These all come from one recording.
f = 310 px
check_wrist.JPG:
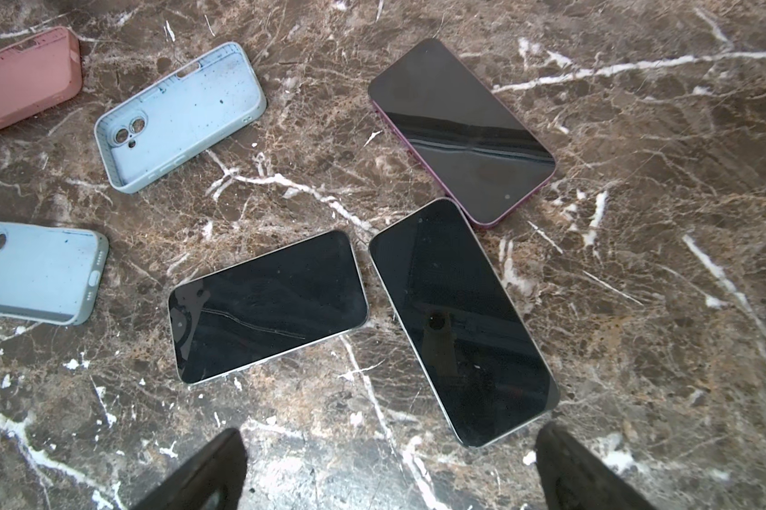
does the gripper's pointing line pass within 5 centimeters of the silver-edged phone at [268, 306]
no

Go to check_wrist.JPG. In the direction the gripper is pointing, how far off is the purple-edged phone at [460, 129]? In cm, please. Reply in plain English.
Roughly 18.1 centimeters.

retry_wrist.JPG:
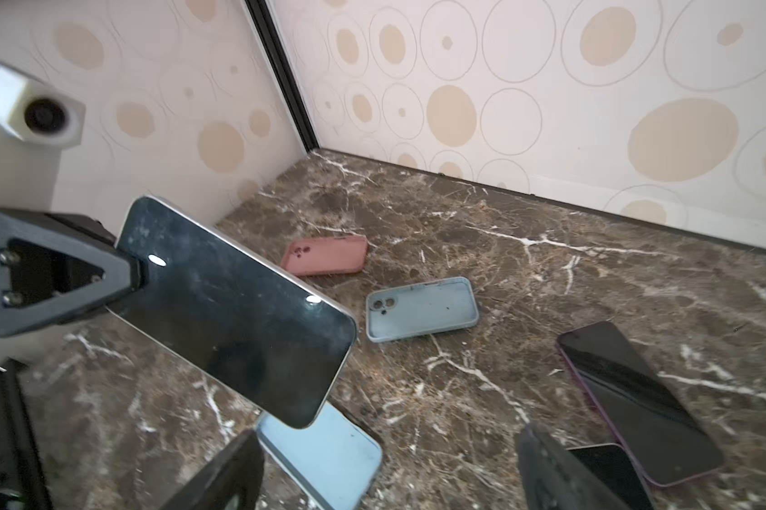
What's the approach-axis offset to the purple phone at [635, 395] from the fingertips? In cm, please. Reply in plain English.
That'd be 15.0 centimeters.

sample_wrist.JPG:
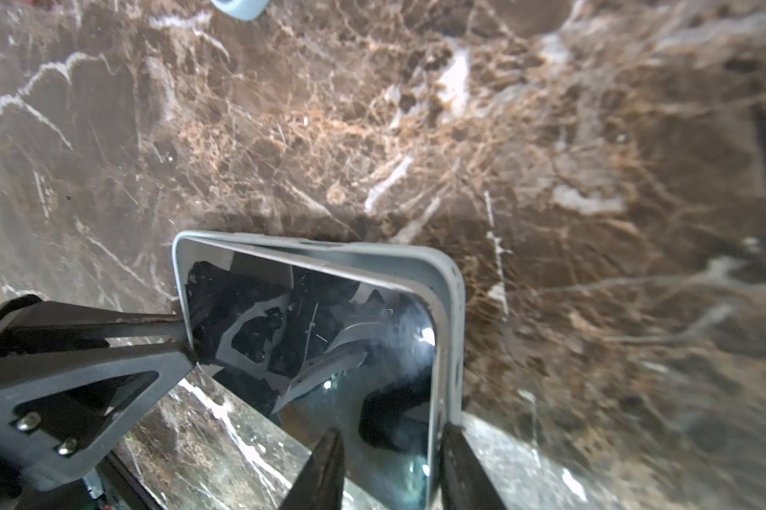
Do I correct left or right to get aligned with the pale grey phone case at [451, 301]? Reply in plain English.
Easy: right.

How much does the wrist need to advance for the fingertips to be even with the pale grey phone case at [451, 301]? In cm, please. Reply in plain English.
Looks like 1.5 centimeters.

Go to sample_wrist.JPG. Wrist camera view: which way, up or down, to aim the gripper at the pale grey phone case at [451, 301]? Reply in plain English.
Head up to aim at the pale grey phone case at [451, 301].

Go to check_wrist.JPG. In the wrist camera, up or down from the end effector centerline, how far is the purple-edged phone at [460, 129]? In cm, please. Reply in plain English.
Roughly 7.3 centimeters up.

